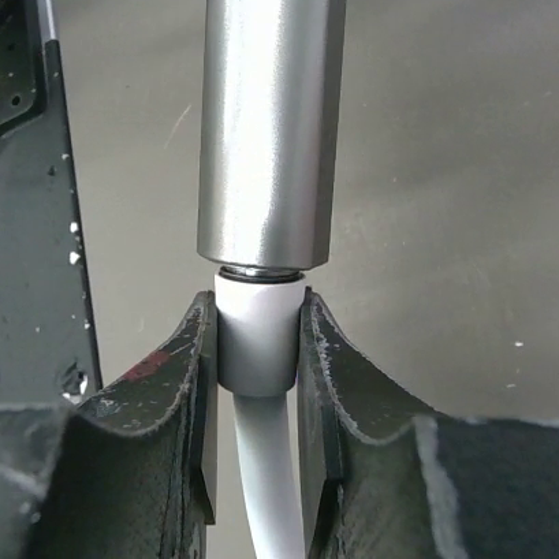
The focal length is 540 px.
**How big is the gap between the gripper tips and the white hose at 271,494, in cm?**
4.7

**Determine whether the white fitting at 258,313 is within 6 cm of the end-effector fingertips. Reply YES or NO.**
YES

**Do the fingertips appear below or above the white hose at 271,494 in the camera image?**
above

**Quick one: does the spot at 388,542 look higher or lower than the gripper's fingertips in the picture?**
lower

